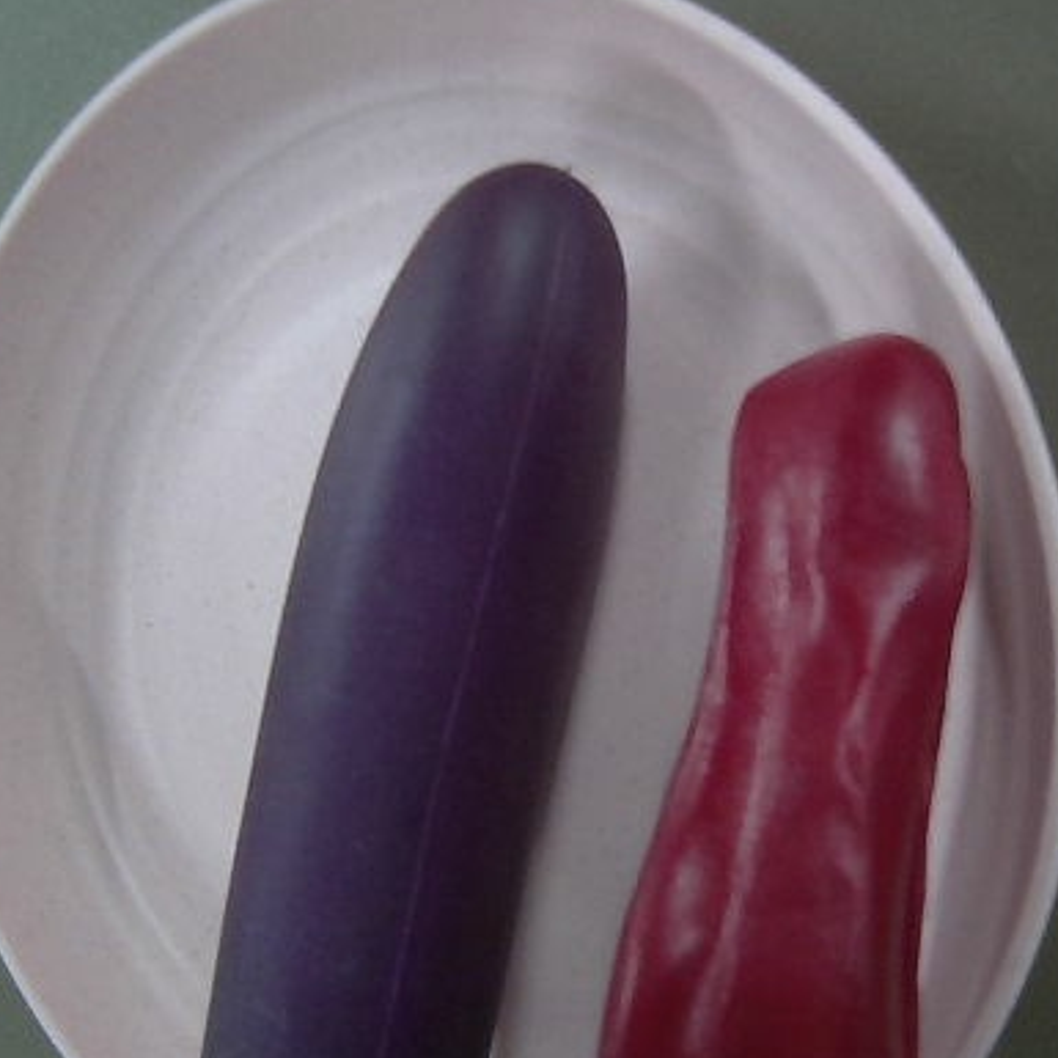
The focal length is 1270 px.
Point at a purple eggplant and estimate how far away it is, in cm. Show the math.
Location: (435, 611)
Opposite edges: (270, 684), (557, 747)
Size in pixels = sqrt((557 - 270)^2 + (747 - 684)^2) = 294 px
True size: about 4.1 cm
Distance = focal length * true size / size in pixels = 1270 * 4.1 / 294 = 17.7 cm
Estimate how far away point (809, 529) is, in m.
0.142
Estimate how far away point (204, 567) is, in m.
0.231
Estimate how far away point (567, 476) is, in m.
0.176
